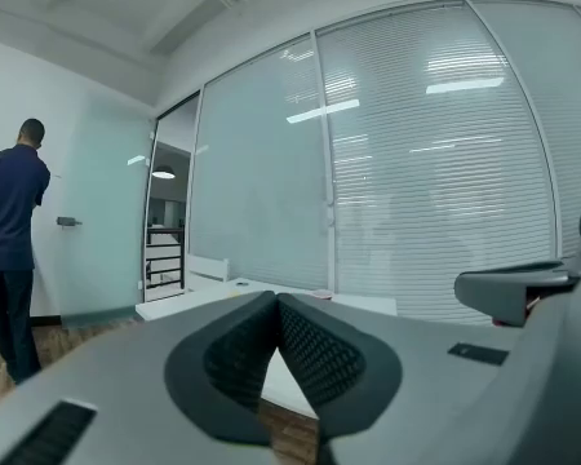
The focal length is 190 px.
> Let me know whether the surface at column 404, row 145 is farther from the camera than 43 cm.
Yep
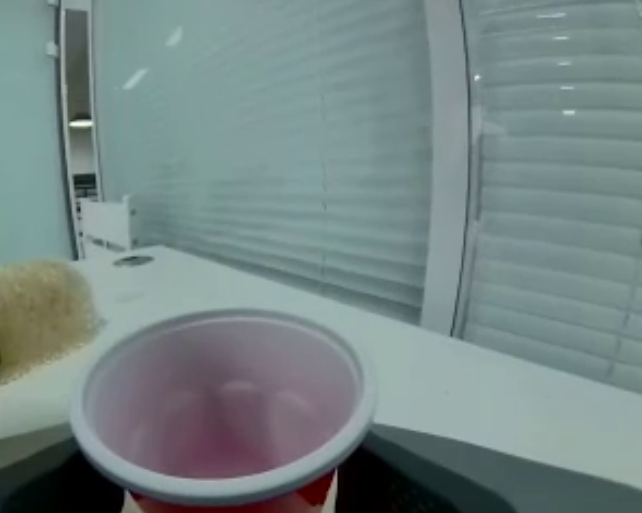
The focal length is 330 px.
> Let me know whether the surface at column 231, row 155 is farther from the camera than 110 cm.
Nope
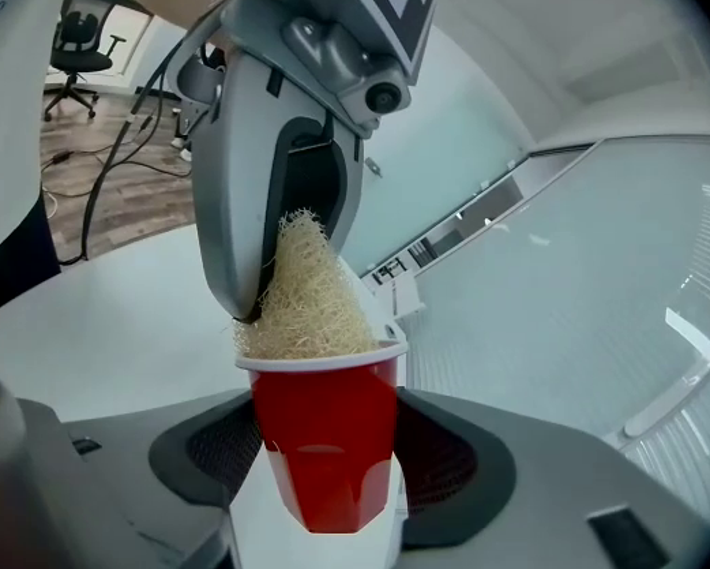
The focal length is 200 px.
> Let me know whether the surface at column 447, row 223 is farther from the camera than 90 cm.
Yep
